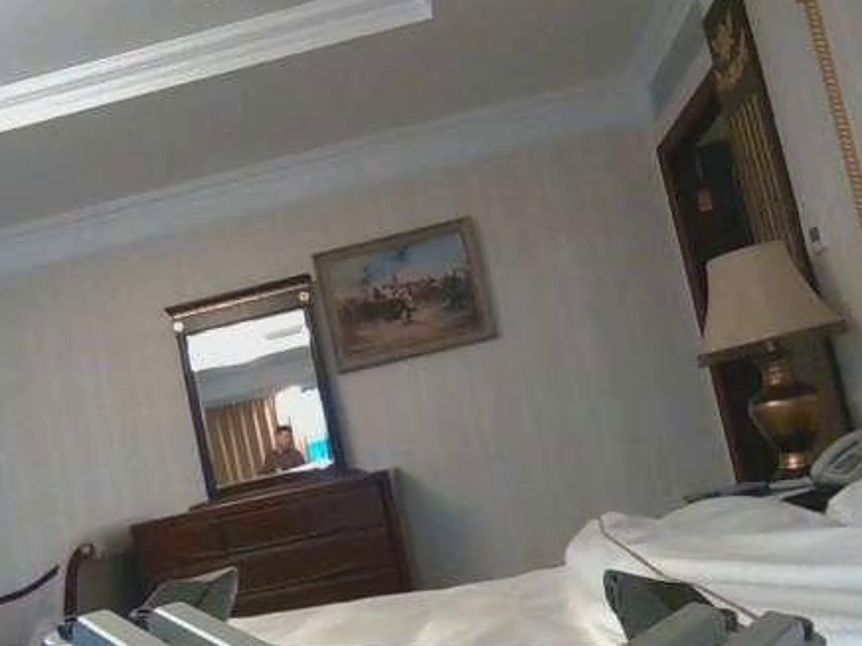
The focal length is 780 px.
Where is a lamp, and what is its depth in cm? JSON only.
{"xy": [762, 303], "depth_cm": 222.6}
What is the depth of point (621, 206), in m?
3.663
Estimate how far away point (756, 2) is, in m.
2.432
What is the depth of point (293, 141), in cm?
360.7
